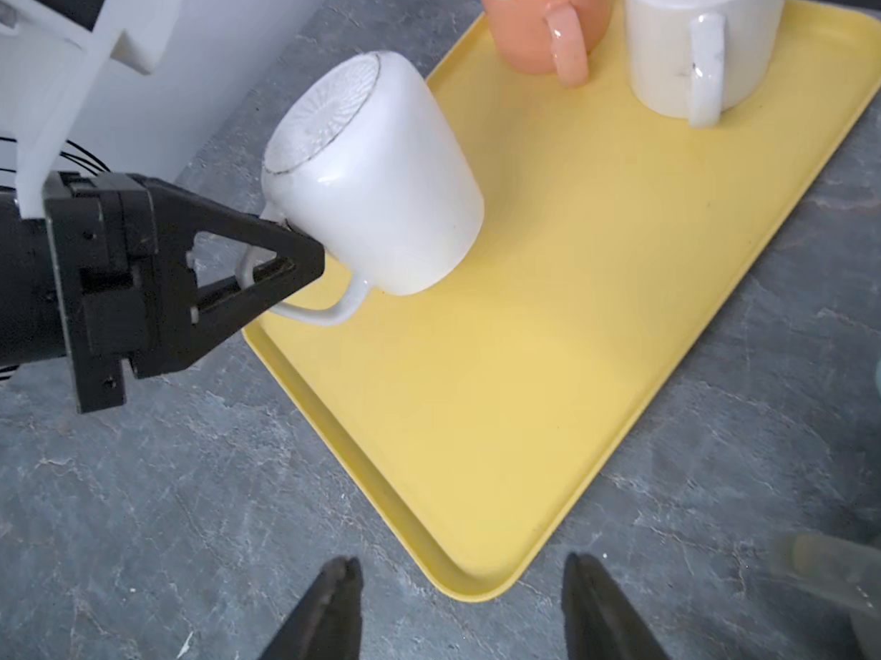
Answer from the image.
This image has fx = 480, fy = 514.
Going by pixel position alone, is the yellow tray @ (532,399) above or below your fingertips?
above
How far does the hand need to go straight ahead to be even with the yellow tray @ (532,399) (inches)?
about 6.2 inches
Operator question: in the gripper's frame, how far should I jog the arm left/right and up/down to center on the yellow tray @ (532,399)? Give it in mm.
right: 43 millimetres and down: 79 millimetres
